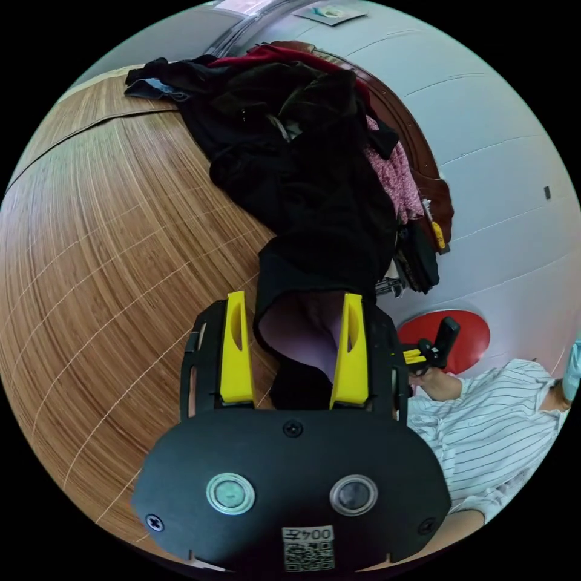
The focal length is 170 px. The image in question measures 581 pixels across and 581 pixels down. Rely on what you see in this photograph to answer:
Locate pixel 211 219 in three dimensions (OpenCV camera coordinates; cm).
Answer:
(-14.8, -13.8, 26.9)

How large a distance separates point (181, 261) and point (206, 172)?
222mm

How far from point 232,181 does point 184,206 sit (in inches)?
4.63

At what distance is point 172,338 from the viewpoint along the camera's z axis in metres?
0.18

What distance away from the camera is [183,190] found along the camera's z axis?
241 mm

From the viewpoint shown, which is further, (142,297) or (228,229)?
(228,229)

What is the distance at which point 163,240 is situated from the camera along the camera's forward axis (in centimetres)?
20.4

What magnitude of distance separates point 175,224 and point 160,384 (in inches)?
9.21

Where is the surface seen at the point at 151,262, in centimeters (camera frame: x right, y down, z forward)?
(-19.9, -4.7, 18.7)

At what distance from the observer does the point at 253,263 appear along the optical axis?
0.999 feet

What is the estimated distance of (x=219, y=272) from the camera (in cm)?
25.7

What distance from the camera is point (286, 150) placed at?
38.5cm

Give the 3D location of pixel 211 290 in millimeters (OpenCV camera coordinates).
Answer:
(-124, -10, 240)

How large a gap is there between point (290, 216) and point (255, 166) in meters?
0.16

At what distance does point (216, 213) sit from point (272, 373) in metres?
0.30

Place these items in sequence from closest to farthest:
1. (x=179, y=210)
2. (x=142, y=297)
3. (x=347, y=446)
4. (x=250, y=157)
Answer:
1. (x=347, y=446)
2. (x=142, y=297)
3. (x=179, y=210)
4. (x=250, y=157)

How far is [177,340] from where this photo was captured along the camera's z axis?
18.9 cm

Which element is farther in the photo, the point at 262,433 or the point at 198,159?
the point at 198,159

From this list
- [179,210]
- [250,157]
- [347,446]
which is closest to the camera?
[347,446]

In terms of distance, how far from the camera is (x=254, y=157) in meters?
0.33

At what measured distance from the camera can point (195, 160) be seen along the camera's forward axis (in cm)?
26.4

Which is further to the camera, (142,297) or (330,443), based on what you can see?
(142,297)

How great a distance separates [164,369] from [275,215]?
336 mm
